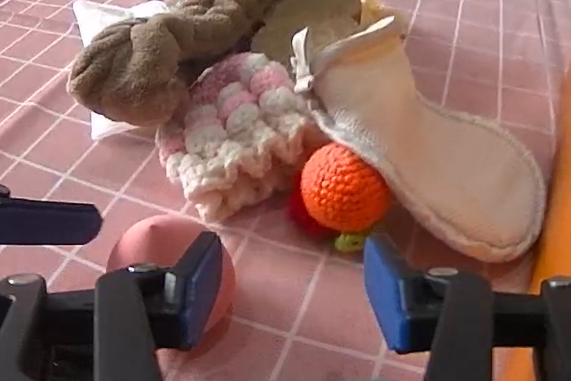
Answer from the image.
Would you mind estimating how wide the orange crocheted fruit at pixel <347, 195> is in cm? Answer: 4.1 centimeters
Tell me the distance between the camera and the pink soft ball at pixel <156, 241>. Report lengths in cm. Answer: 19.4 centimeters
